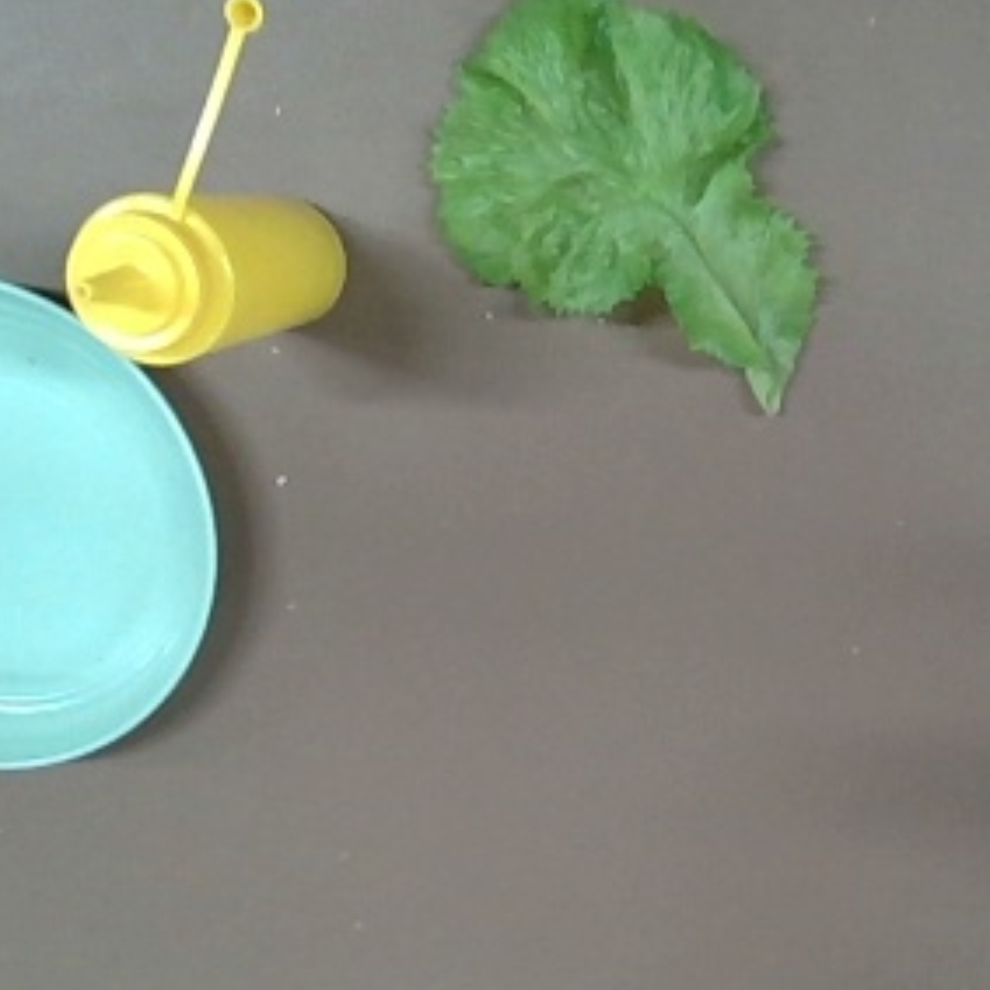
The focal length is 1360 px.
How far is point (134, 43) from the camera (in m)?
0.495
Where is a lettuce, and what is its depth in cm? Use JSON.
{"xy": [624, 180], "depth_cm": 49.7}
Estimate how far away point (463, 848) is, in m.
0.587
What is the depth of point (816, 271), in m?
0.512
